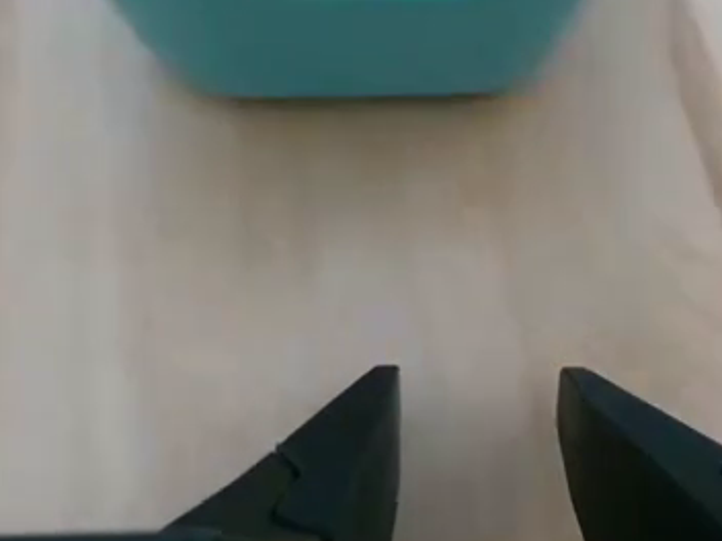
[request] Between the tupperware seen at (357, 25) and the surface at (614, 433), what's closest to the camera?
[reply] the surface at (614, 433)
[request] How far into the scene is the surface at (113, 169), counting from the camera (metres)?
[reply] 0.128 m
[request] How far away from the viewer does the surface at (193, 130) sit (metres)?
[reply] 0.131 m
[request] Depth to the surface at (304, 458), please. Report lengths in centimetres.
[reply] 7.4 cm
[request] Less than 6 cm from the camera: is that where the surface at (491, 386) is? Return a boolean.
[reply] false
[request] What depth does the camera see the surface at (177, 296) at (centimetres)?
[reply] 11.8 cm
